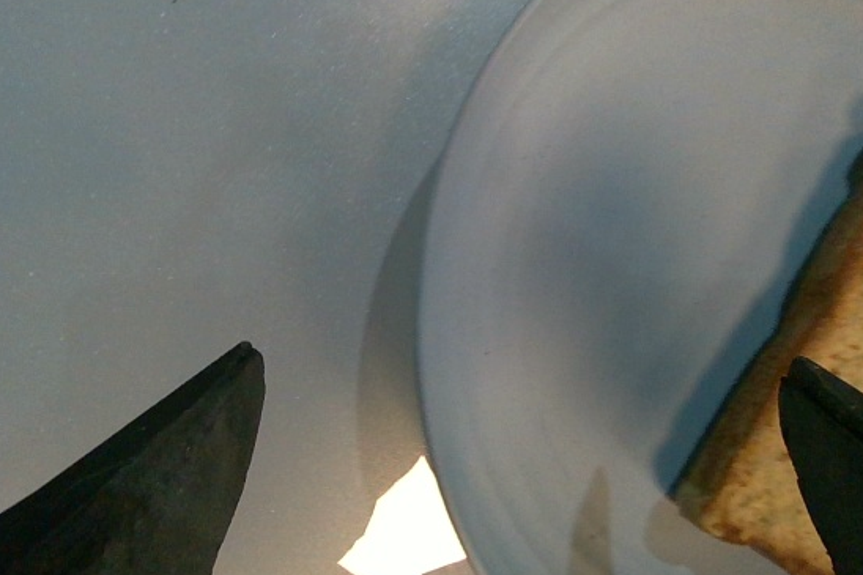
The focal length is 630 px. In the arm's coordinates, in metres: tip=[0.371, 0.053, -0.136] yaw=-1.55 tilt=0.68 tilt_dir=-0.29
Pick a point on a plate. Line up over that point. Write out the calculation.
Plate: at (660, 131)
Spot straight below the gripper: (457, 353)
Gap right in the image ≈ 0.048 m
Gap up in the image ≈ 0.053 m
Image right, in the arm's axes = (cos(yaw), sin(yaw)) = (cos(-1.55), sin(-1.55)) = (0.021, -1.000)
Image up, in the arm's axes = (-sin(yaw), cos(yaw)) = (1.000, 0.021)
Move = gap right × image right + gap up × image up = 0.048 × (0.021, -1.000) + 0.053 × (1.000, 0.021) = (0.054, -0.047) m
New position = tip + move = (0.371, 0.053) + (0.054, -0.047) = (0.425, 0.006) m
Distance to move = √(0.054² + (-0.047)²) = 0.072 m
Lined up before the move (within 0.02 m)? 0.072 ≥ 0.02, so no
